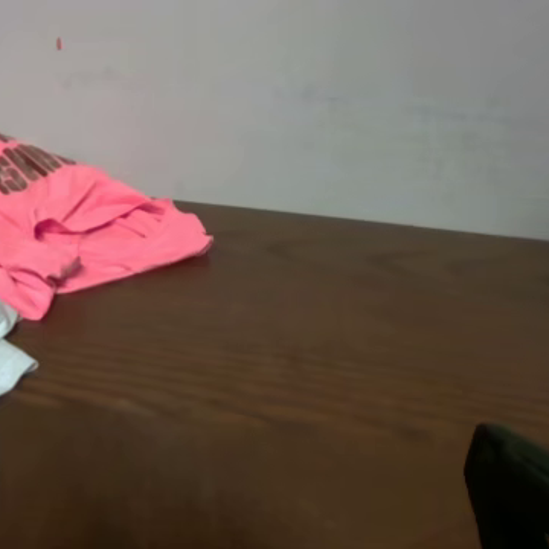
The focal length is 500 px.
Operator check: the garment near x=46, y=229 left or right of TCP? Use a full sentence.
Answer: To line up with the garment near x=46, y=229, the gripper must shift left.
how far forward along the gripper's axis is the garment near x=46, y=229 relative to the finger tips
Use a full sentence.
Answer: Moving straight along its axis, the tool tip reaches the level of the garment near x=46, y=229 after 369 mm.
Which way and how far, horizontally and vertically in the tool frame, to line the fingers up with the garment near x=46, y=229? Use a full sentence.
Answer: The in-plane displacement from the gripper axis to the garment near x=46, y=229 amounts to 166 mm to the left and 95 mm down.
